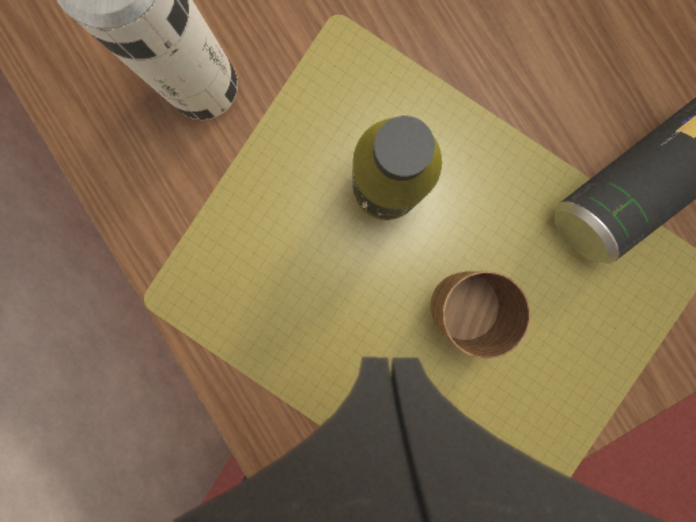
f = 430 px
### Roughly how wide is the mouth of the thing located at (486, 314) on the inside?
5cm

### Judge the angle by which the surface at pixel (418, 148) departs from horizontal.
0 deg

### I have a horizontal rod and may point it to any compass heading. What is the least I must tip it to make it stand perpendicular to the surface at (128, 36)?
0 deg

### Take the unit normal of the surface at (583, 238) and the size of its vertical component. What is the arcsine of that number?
0 deg

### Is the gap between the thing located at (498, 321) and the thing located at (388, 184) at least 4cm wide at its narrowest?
yes

